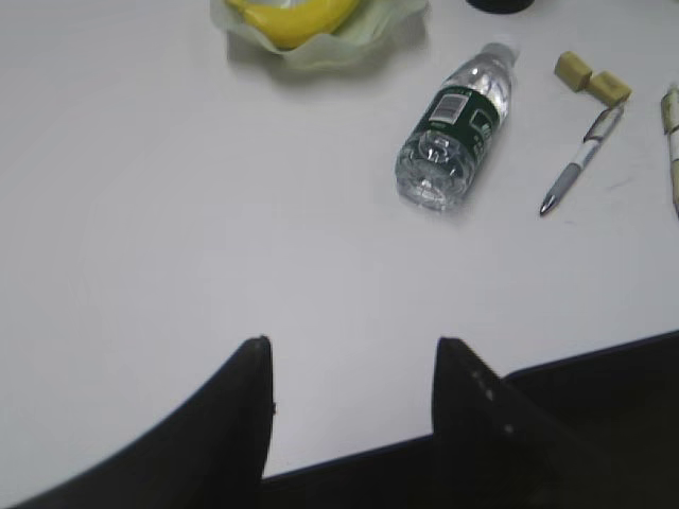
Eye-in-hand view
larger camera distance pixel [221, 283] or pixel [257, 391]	pixel [221, 283]
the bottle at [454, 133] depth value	37.9 cm
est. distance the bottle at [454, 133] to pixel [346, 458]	23.2 cm
